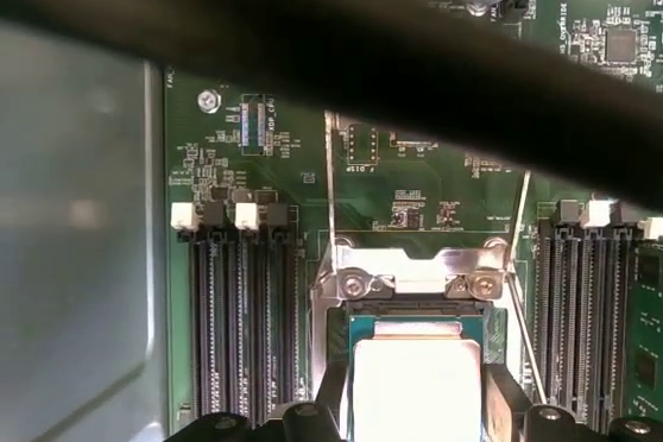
Ignore everything else; how wide is the chip seen at x=619, y=39?
=> 1.1 cm
what is distance of the green motherboard seen at x=389, y=188 to the camera
=> 16.7 cm
